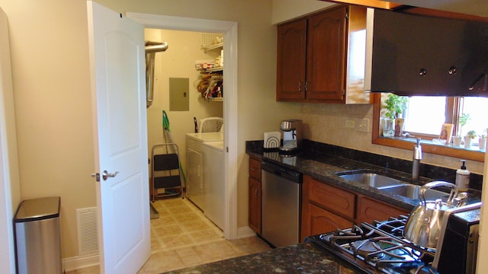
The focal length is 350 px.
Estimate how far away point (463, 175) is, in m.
2.016
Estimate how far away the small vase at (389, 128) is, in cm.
277.1
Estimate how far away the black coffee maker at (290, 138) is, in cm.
339.3
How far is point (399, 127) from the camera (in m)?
2.717
